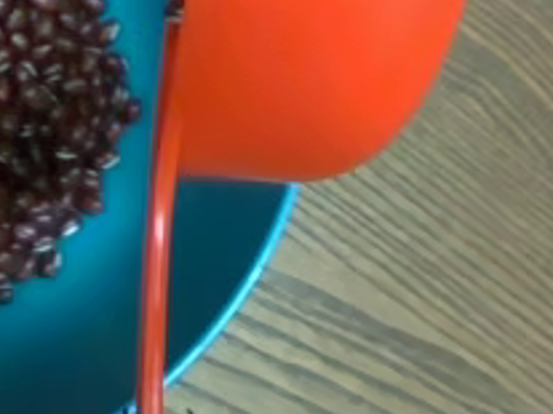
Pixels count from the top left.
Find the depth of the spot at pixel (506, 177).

about 32.4 cm

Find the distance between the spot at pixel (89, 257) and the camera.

about 20.7 cm

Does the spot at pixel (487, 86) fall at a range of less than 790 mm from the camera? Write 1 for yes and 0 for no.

1

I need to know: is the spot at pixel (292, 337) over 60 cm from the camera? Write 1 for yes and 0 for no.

0

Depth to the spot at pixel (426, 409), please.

about 30.3 cm

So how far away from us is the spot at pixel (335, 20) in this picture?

about 9.2 cm

